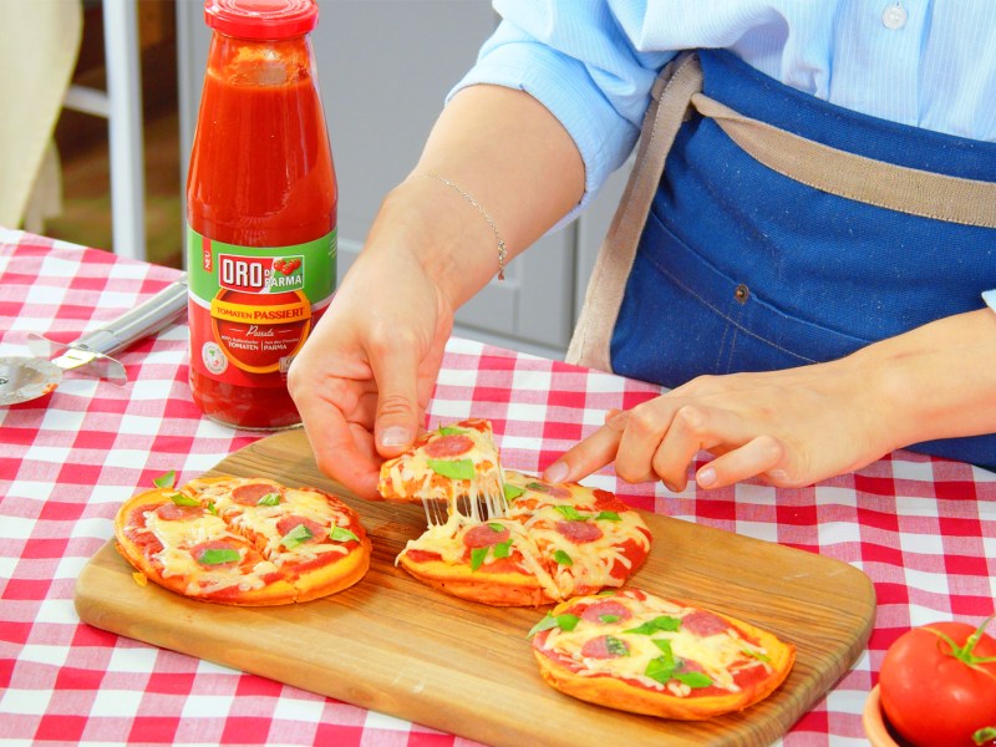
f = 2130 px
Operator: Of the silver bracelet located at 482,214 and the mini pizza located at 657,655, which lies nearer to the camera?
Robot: The mini pizza is nearer the lens.
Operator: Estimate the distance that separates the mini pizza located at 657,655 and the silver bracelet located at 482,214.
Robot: roughly 31.8 cm
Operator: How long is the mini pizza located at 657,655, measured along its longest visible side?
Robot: About 11.3 cm, I think.
